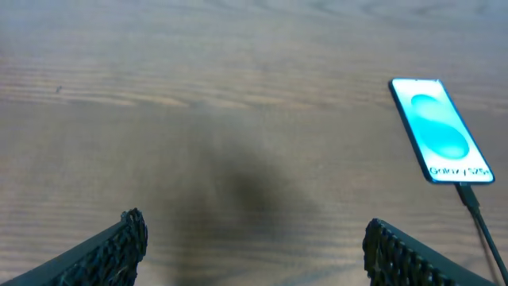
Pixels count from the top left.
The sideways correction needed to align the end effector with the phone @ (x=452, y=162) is 22.1 cm to the right.
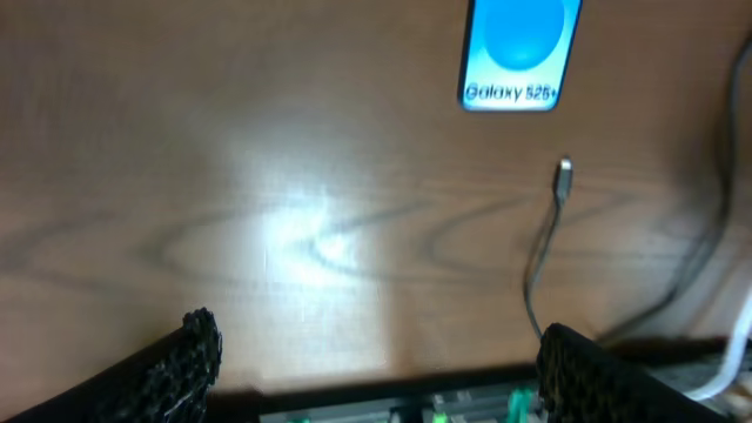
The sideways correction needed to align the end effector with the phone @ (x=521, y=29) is 9.3 cm to the right.
